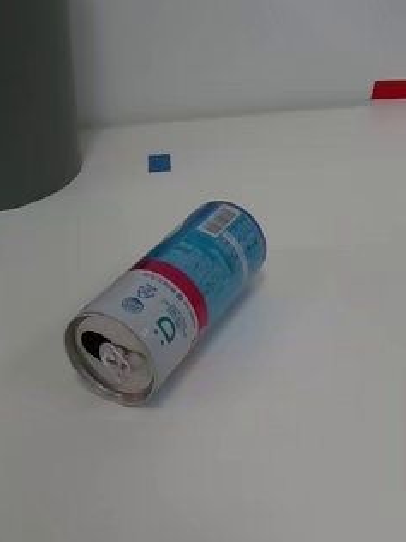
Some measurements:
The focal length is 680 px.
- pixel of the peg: Can't see any peg
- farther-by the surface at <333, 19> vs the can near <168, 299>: 0.340 m
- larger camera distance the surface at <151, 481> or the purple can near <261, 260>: Not found
